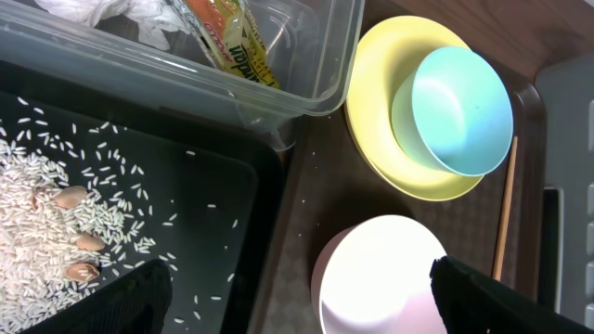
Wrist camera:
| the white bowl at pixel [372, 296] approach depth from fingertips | 4.6 inches |
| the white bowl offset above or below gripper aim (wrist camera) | 5.7 inches down |
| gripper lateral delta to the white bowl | 2.6 inches right |
